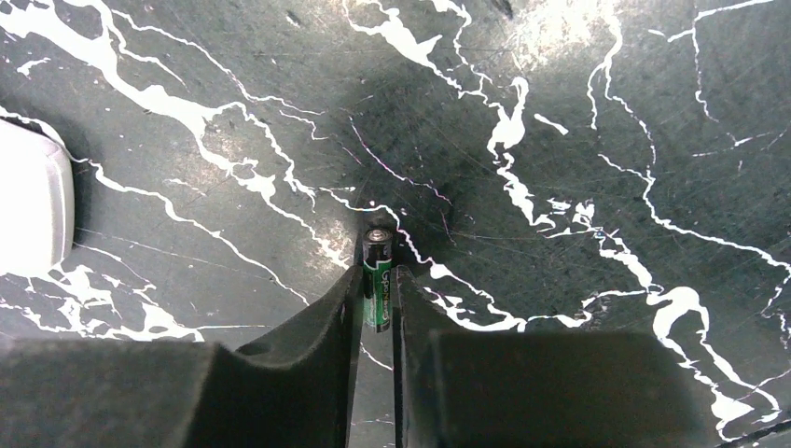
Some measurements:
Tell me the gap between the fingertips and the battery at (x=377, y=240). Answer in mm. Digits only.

18

